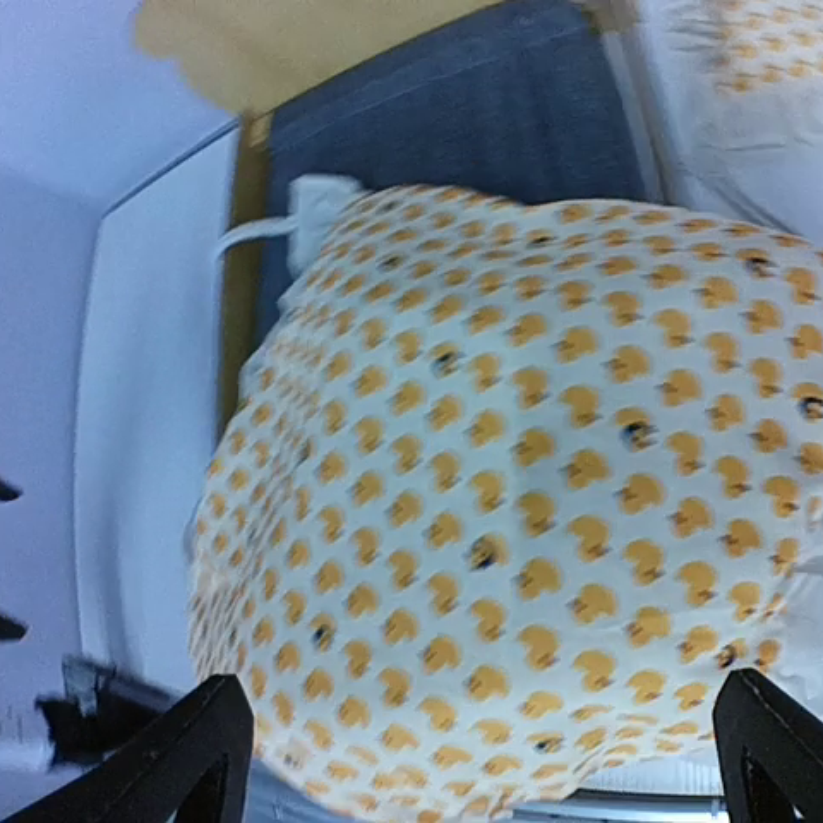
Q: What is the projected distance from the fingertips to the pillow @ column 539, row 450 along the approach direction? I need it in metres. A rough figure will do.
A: Approx. 0.15 metres.
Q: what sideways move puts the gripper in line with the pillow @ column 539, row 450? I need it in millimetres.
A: Right by 24 millimetres.
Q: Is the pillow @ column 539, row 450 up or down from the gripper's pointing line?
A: Down.
